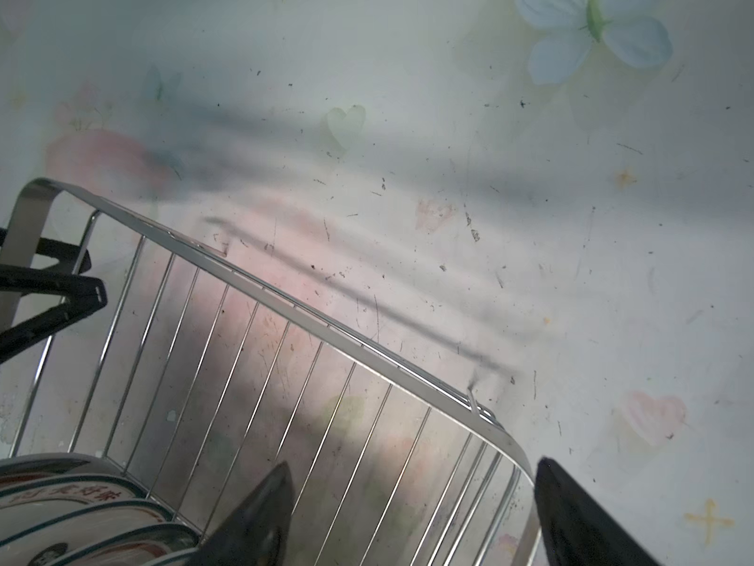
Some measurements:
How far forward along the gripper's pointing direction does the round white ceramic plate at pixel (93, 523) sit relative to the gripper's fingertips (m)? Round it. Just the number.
0.06
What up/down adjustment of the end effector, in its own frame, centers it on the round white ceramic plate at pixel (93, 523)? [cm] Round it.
12 down
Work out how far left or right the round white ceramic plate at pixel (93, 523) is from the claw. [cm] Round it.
20 to the left
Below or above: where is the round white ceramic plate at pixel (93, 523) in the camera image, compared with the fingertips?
Below.
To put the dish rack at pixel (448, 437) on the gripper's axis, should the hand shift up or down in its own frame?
down
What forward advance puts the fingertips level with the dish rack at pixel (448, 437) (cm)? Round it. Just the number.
11
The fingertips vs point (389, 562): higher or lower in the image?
Higher.
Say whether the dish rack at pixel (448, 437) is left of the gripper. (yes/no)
No.
